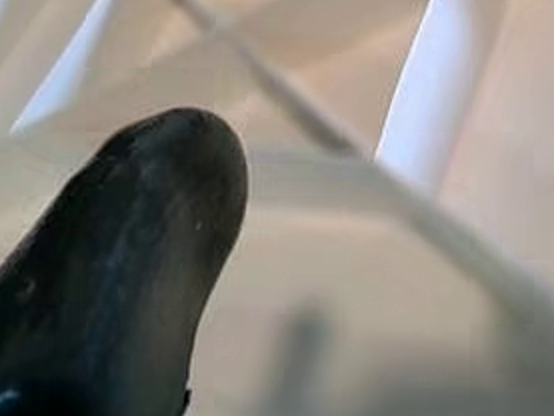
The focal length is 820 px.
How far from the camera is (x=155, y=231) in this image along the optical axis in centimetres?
7.6

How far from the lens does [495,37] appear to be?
21.5cm

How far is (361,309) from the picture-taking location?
186 mm

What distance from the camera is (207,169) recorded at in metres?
0.090

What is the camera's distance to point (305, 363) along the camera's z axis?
0.187 meters

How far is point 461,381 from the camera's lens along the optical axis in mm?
161

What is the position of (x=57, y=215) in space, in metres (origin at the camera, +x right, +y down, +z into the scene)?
(-0.020, 0.000, 0.076)

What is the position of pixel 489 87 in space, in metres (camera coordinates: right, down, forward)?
(0.056, -0.031, 0.207)

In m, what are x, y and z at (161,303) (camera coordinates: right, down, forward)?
(-0.010, 0.008, 0.076)

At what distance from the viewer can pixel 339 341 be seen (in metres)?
0.185

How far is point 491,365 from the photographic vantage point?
0.158m

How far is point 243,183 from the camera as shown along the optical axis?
102 mm
